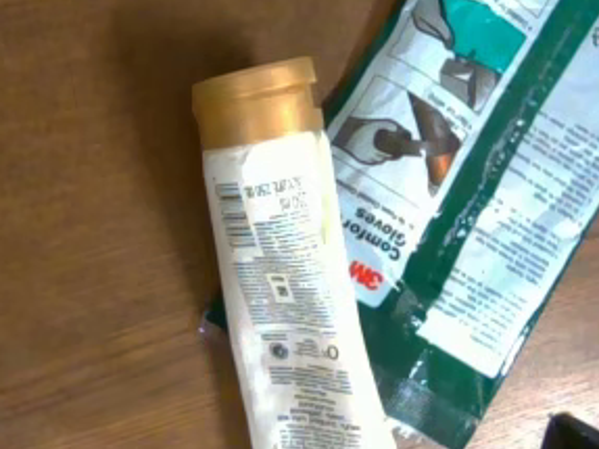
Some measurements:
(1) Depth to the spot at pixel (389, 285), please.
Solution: 30.2 cm
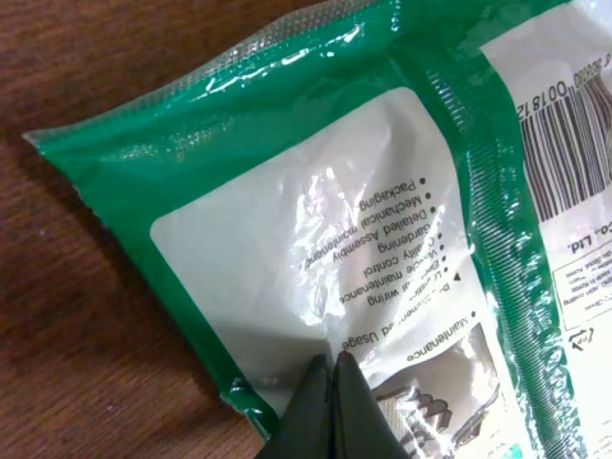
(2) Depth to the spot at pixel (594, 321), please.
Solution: 11.5 cm
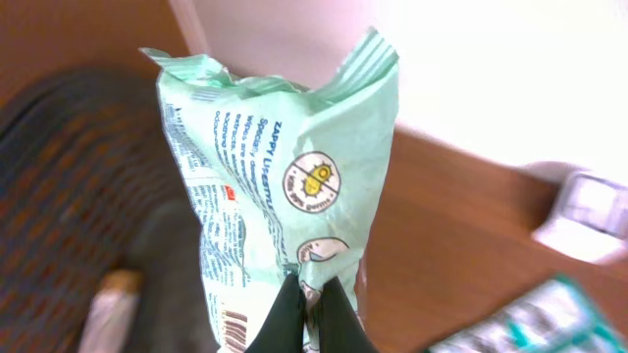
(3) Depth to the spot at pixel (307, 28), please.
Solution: 57.0 cm
